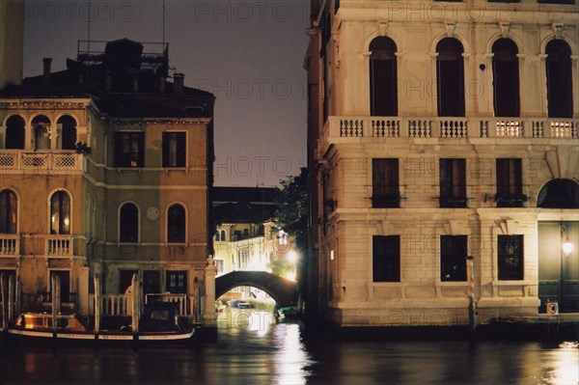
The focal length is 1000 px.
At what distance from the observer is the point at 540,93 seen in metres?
37.0

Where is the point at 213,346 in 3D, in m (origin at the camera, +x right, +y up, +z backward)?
(-2.64, -5.38, -34.72)

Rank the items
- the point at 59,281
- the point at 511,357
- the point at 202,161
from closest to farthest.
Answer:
the point at 511,357, the point at 59,281, the point at 202,161

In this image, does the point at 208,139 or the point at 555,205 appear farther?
the point at 208,139

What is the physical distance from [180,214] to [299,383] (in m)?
22.0

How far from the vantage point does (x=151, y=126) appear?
143ft

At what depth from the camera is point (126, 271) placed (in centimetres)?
4322

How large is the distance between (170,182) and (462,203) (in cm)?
1357

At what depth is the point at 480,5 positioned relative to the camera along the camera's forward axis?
3681 centimetres

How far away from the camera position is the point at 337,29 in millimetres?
37969

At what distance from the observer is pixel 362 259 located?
35875 millimetres

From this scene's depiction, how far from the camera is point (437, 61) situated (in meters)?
36.9

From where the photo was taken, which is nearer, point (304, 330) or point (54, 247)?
point (54, 247)

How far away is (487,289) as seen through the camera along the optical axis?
119 feet

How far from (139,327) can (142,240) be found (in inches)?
376

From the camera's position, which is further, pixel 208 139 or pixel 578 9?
pixel 208 139

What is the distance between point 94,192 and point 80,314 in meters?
5.57

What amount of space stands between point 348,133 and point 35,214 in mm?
12927

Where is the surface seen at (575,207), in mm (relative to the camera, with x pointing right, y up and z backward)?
(10713, -578, -37281)

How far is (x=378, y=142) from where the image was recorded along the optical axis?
118 ft

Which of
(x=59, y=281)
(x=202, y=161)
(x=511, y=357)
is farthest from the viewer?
(x=202, y=161)

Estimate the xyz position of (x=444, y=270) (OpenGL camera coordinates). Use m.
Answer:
(5.64, -2.85, -36.28)

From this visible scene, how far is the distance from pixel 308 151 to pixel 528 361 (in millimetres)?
29474
